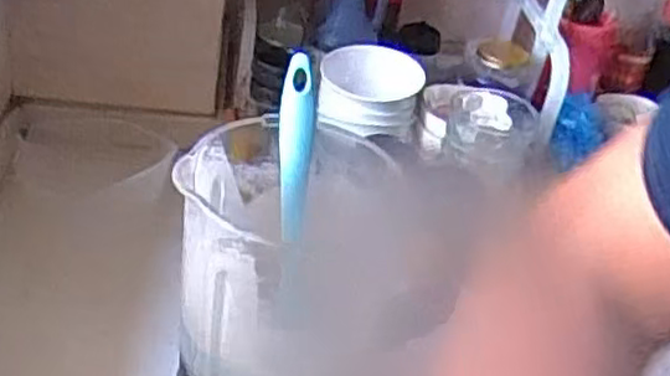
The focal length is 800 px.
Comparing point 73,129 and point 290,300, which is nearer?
point 290,300

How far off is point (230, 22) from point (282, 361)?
1.624 ft

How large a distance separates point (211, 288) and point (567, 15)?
2.482 ft

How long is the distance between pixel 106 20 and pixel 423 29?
455 millimetres

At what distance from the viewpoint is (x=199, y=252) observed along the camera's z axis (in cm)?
52.5

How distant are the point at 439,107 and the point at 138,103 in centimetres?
35.7

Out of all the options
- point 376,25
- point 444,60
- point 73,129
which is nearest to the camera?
point 73,129

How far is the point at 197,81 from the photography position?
3.107 ft

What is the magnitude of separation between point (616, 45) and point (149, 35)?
65.2 cm

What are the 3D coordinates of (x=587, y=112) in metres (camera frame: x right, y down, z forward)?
(0.316, -0.099, 1.070)

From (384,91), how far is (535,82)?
289mm

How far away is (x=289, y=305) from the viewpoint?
1.701 feet

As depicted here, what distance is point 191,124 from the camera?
0.975 m

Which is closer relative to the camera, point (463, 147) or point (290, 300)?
point (290, 300)

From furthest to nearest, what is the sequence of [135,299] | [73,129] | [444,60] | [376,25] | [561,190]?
[444,60], [376,25], [73,129], [135,299], [561,190]

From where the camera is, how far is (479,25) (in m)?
1.292

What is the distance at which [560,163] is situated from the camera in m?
1.039

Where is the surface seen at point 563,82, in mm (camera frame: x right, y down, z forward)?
(280, -133, 1038)

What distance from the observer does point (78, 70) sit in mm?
887

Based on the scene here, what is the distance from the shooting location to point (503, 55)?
108.8 centimetres

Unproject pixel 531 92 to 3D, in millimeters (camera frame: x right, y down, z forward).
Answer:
(249, -125, 1070)

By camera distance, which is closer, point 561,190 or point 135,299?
point 561,190

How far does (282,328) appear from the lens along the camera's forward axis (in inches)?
20.85
